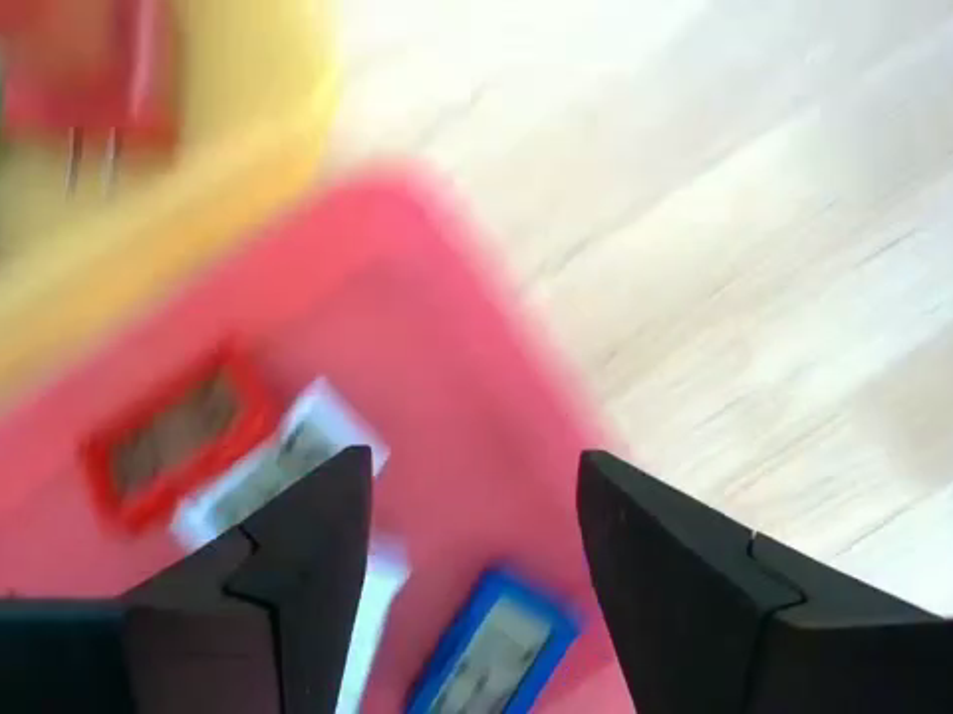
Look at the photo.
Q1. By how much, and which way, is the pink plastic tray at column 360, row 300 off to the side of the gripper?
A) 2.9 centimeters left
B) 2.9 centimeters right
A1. A) 2.9 centimeters left

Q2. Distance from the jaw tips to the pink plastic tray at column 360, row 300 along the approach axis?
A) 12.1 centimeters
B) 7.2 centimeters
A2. A) 12.1 centimeters

